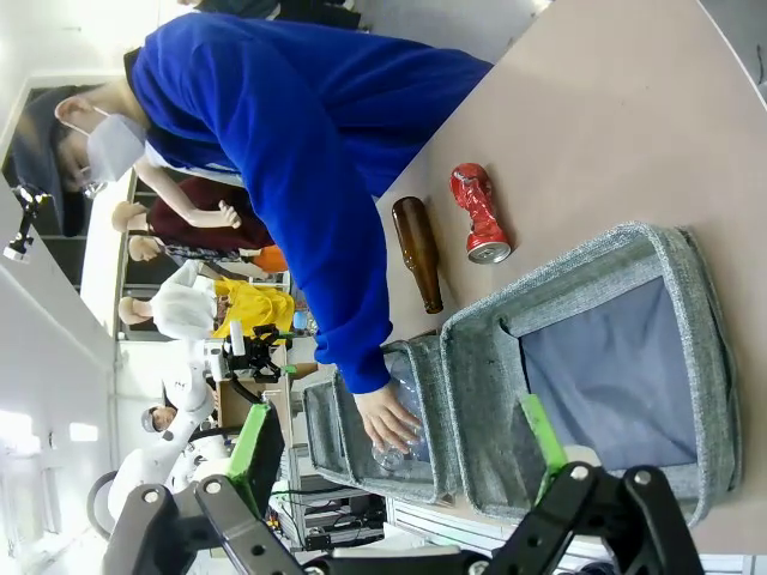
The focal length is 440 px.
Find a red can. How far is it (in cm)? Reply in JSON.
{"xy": [479, 216], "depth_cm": 50.3}
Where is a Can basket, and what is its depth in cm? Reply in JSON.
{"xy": [707, 361], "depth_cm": 23.2}
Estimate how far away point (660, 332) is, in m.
0.314
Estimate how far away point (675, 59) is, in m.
0.284
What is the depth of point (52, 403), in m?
2.636
